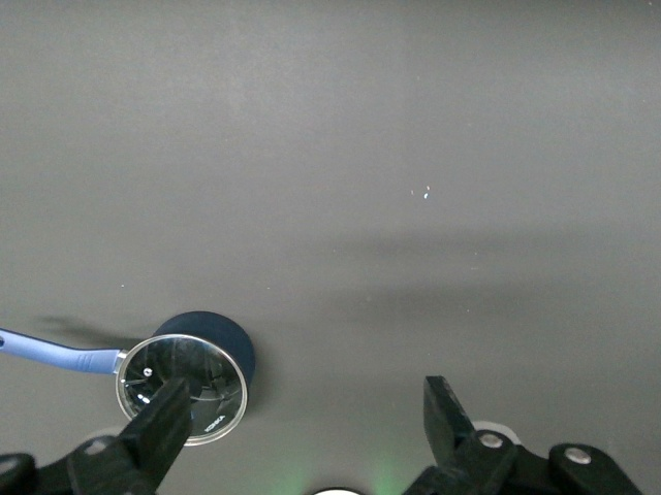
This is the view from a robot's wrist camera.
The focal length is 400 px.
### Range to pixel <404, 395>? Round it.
About 62 cm.

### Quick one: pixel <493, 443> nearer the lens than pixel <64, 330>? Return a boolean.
True

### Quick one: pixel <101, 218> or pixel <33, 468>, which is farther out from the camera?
Pixel <101, 218>.

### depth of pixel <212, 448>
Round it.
About 65 cm.

